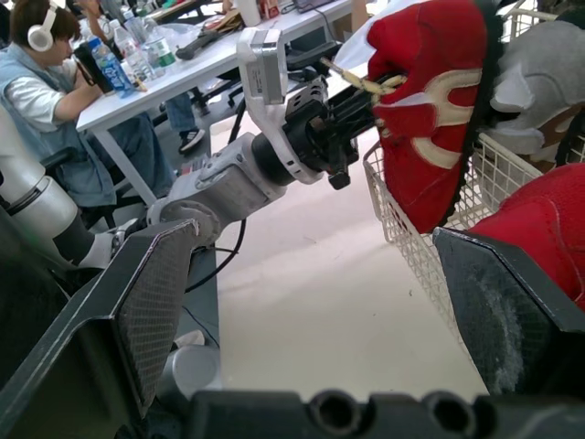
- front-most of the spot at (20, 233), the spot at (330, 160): The spot at (330, 160)
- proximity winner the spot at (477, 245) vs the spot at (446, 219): The spot at (477, 245)
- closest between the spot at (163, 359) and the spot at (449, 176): The spot at (163, 359)
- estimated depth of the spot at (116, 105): 113.3 cm
